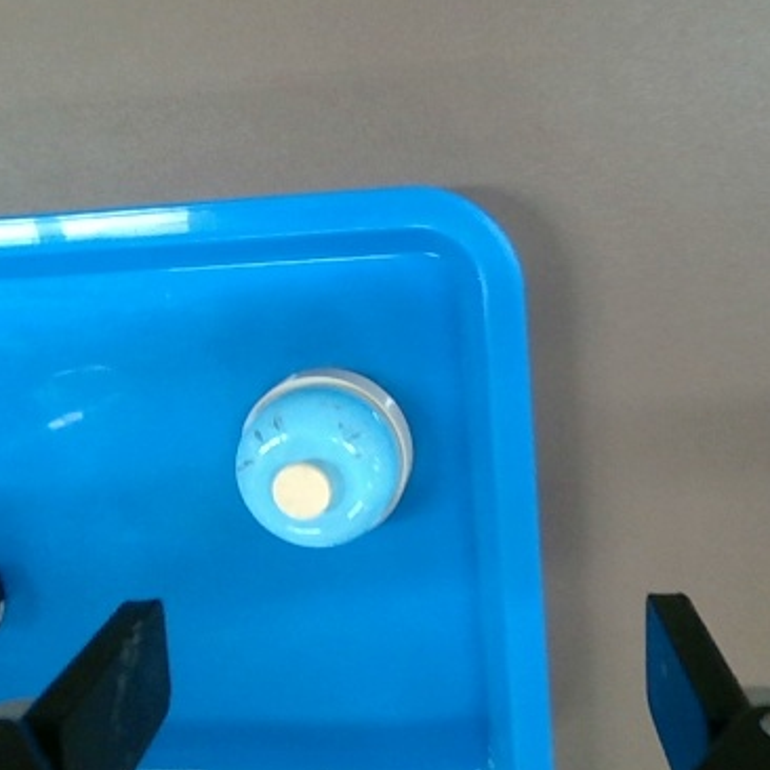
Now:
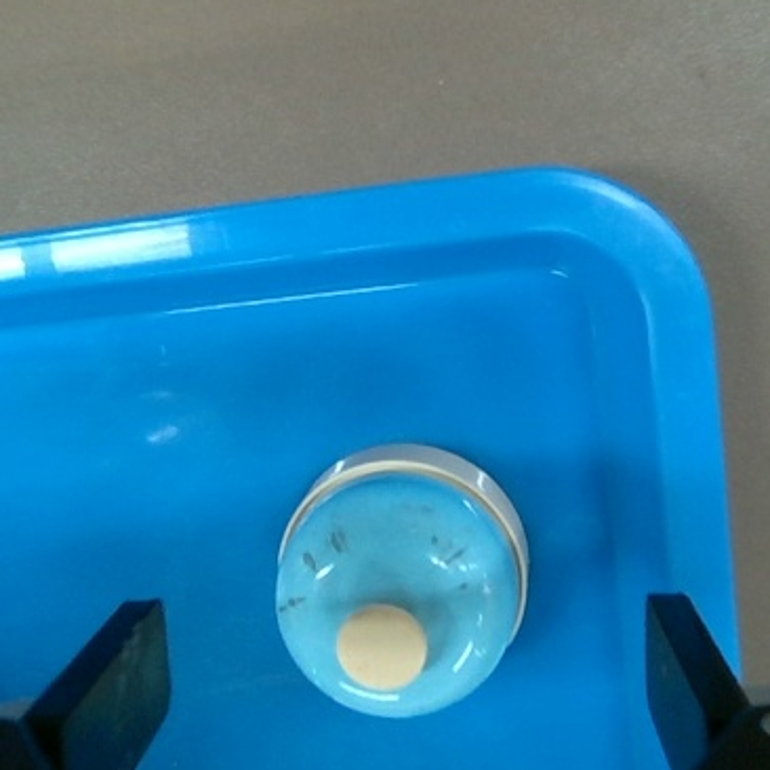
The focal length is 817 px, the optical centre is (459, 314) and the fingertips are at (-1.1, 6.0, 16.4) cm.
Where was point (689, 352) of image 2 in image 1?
[510, 315]
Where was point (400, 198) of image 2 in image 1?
[329, 203]
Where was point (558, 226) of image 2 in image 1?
[434, 226]
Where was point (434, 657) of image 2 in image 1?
[336, 501]
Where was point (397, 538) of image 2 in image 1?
[315, 423]
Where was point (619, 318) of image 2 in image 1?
[472, 290]
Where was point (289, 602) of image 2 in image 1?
[244, 463]
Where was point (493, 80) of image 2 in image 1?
[400, 123]
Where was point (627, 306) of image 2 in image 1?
[473, 284]
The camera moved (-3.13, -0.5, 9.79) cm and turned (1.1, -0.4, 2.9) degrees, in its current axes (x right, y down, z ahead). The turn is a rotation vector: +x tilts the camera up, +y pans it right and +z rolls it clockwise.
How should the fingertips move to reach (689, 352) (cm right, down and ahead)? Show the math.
Same point in image 1: (510, 315)
Lens distortion: small
Corrected for the turn = (510, 315) rotated by (-1.1, 0.4, -2.9) degrees = (516, 328)
Shift in x = 516 − 689 = -173 px
Pixels from centre = 516 − 459 = 57 px
Depth = (focal length × move right − pixels from centre × move ahead) ÷ shift = (817 × (-3.13) − 57 × 9.79) ÷ (-173) = (-2557.21 − 558.03) ÷ (-173) = -3115.24 ÷ (-173) = 18.0 cm
Right of the camera = (x − centre x) × depth ÷ focal length = (689 − 459) × 18.0 ÷ 817 = 5.1 cm
Down from the camera = (y − centre y) × depth ÷ focal length = (352 − 314) × 18.0 ÷ 817 = 0.8 cm
Offset = (right, down, depth) − fingertips = (5.1, 0.8, 18.0) − (-1.1, 6.0, 16.4) = (6.2, -5.2, 1.6) cm
If I closed now, would that point be between the fingertips? no
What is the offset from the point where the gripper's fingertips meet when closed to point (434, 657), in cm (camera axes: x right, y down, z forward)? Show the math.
Same point in image 1: (336, 501)
Lens distortion: small
Corrected for the turn = (336, 501) rotated by (-1.1, 0.4, -2.9) degrees = (351, 523)
Shift in y = 523 − 657 = -134 px
Pixels from centre = 523 − 314 = 209 px
Depth = (focal length × move down − pixels from centre × move ahead) ÷ shift = (817 × (-0.5) − 209 × 9.79) ÷ (-134) = (-408.5 − 2046.11) ÷ (-134) = -2454.61 ÷ (-134) = 18.3 cm
Right of the camera = (x − centre x) × depth ÷ focal length = (434 − 459) × 18.3 ÷ 817 = -0.6 cm
Down from the camera = (y − centre y) × depth ÷ focal length = (657 − 314) × 18.3 ÷ 817 = 7.7 cm
Offset = (right, down, depth) − fingertips = (-0.6, 7.7, 18.3) − (-1.1, 6.0, 16.4) = (0.5, 1.7, 1.9) cm
If I closed now, would that point be between the fingertips? no
